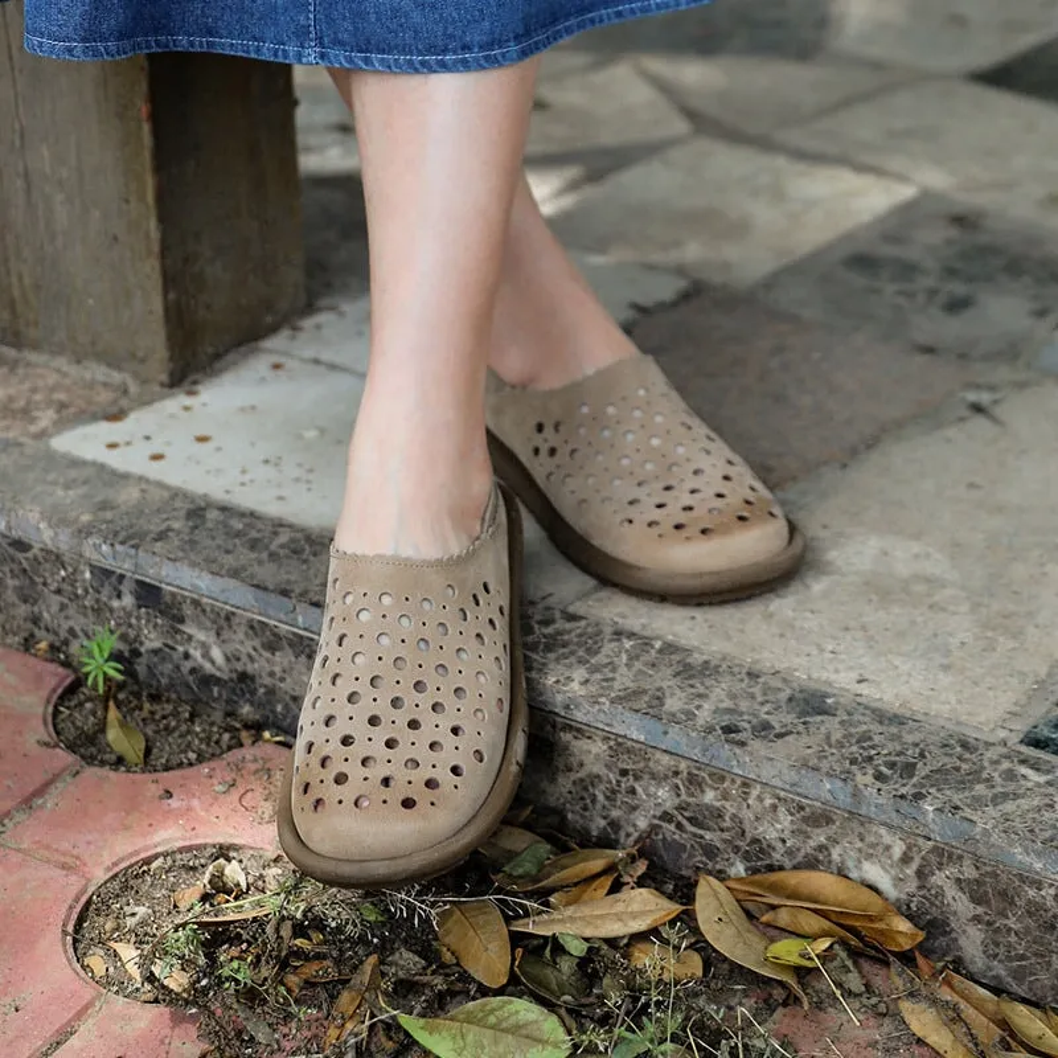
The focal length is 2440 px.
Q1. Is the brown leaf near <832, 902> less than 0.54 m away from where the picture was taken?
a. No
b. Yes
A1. a

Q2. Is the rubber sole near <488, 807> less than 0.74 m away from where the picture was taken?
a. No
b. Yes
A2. a

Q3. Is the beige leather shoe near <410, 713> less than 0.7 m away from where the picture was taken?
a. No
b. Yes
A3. a

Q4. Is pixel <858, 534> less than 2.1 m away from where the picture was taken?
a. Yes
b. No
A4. a

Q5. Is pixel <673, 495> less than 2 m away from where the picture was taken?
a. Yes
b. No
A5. a

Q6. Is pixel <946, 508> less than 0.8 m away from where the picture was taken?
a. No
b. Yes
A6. a

